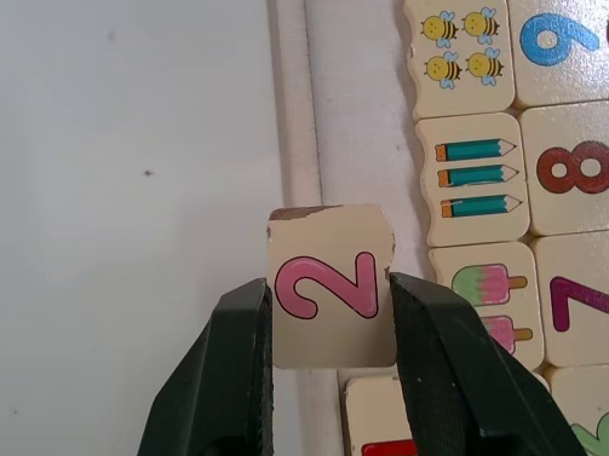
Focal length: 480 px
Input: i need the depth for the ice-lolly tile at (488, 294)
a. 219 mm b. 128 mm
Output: b.
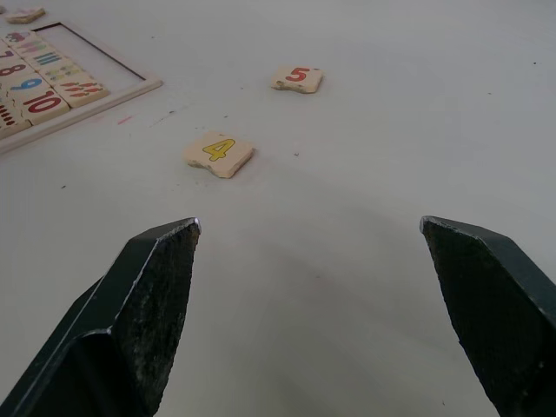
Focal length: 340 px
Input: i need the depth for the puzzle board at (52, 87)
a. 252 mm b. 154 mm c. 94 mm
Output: a.
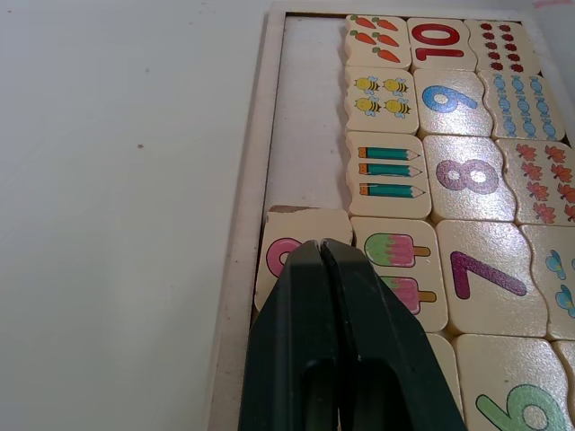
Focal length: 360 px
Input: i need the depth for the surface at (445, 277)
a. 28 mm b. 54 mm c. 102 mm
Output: c.
